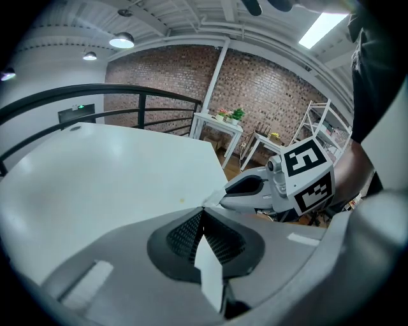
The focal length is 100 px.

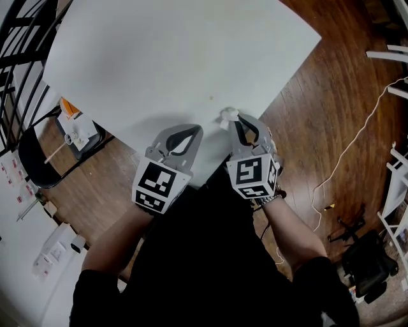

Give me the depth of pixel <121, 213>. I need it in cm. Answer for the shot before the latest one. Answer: 12 cm
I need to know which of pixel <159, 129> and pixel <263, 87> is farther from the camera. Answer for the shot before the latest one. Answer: Pixel <159, 129>
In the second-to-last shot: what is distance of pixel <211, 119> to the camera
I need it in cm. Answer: 145 cm
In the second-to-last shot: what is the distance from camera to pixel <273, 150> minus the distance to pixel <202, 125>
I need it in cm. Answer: -45 cm
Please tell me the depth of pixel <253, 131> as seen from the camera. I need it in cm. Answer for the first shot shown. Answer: 202 cm
